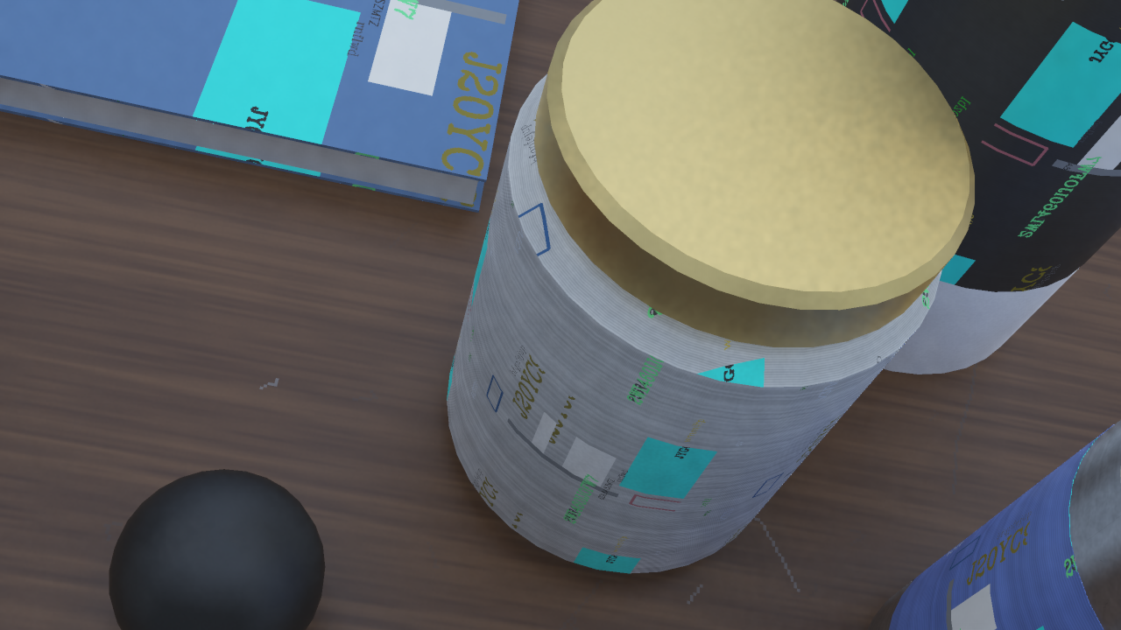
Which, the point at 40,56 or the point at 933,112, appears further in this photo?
the point at 40,56

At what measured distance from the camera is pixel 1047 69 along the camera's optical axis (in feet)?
0.732

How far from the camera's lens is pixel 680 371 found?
0.607ft

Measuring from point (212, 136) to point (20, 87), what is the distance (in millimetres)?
48

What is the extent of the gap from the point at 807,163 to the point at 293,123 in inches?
6.07

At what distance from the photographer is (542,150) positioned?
7.44 inches

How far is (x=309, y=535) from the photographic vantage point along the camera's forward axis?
219 millimetres

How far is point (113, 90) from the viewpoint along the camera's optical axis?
0.288 m

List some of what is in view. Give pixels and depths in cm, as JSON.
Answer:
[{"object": "jar", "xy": [696, 269], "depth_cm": 17.2}]

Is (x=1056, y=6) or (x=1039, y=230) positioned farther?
(x=1039, y=230)

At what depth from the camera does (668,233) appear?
173 mm

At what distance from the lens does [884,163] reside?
0.191m

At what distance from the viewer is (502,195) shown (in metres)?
0.205

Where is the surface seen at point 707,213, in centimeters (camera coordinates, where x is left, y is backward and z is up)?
(-2.3, -17.7, 1.6)

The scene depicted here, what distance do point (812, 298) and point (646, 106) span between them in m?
0.042

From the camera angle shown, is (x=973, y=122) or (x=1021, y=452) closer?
(x=973, y=122)

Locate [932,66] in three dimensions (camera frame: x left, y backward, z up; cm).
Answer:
(-7.7, -23.9, 5.2)

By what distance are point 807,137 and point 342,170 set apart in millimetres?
149
